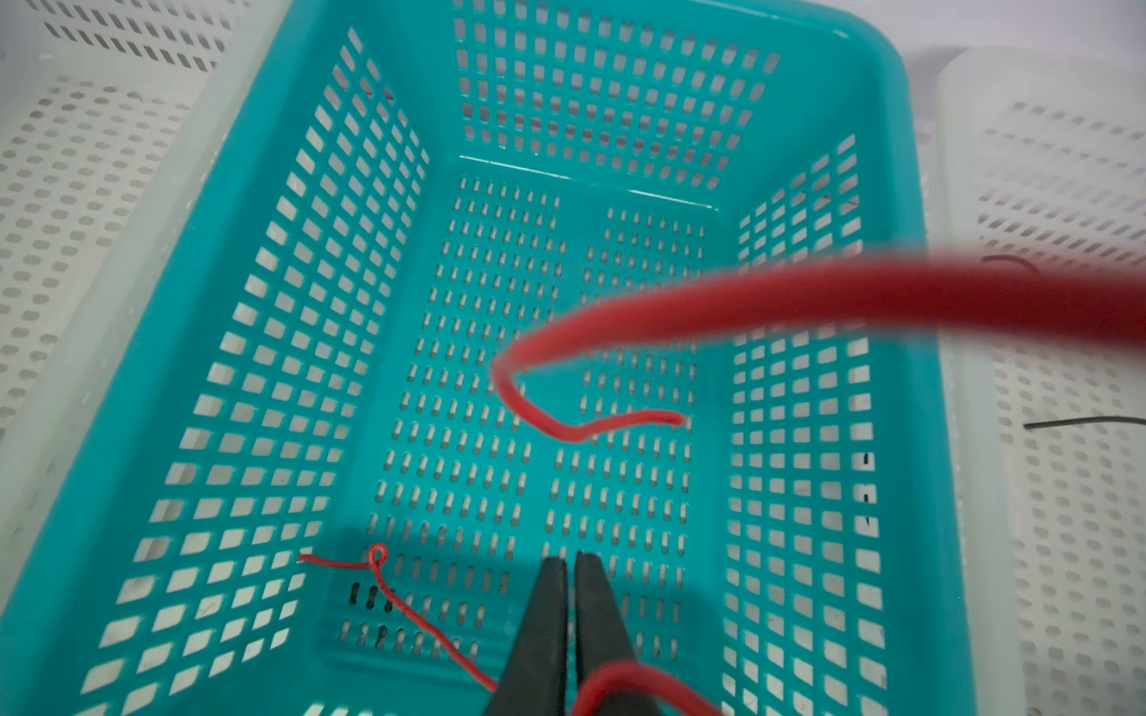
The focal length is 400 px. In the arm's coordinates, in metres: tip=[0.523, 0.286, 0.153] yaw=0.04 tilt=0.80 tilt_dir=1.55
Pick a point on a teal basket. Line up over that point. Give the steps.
Teal basket: pixel (483, 165)
Where the gripper would land: (549, 531)
Gap right in the picture: about -0.044 m
Gap up in the picture: about 0.209 m
Picture right, in the arm's axes = (cos(yaw), sin(yaw)) = (cos(0.04), sin(0.04)) = (0.999, 0.040)
Picture up, in the arm's axes = (-sin(yaw), cos(yaw)) = (-0.040, 0.999)
Move = gap right * picture right + gap up * picture up = -0.044 * (0.999, 0.040) + 0.209 * (-0.040, 0.999) = (-0.052, 0.207) m
New position = tip + move = (0.523, 0.286) + (-0.052, 0.207) = (0.471, 0.493) m
Length of the move = sqrt((-0.052)^2 + 0.207^2) = 0.213 m
Already lined up (within 0.02 m)? 0.213 >= 0.02, so no
